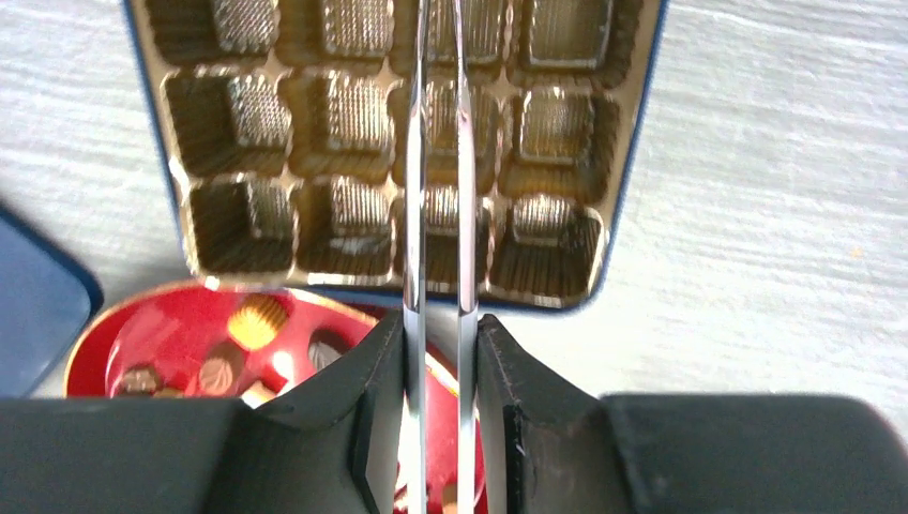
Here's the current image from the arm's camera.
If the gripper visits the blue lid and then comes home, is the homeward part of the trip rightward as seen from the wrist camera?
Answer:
yes
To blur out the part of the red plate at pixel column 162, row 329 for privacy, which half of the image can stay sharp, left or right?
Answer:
right
